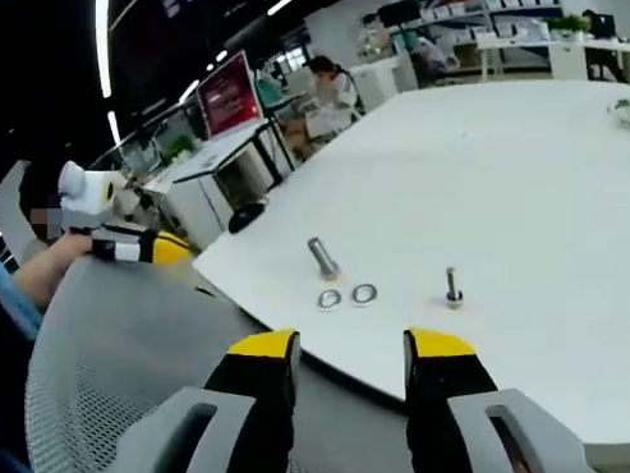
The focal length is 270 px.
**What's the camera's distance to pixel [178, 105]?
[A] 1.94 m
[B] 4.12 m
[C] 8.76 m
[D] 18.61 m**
B

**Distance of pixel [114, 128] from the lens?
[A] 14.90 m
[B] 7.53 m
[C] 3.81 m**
C

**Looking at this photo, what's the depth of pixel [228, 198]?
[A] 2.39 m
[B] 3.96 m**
A

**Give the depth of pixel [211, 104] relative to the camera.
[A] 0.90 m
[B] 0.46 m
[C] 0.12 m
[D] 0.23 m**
A

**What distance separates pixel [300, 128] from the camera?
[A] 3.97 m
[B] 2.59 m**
B

